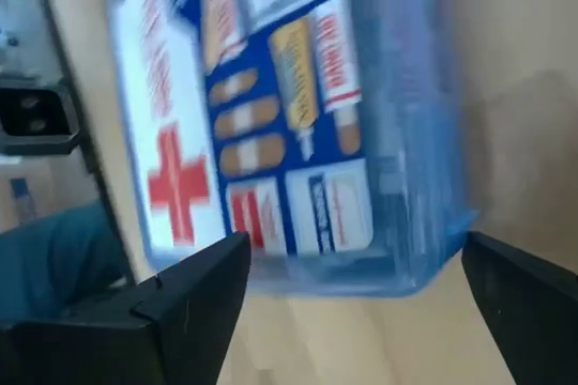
[INFO] tool-frame move to the box @ <290, 139>: Left by 2.2 cm, up by 3.5 cm and forward by 0.2 cm.
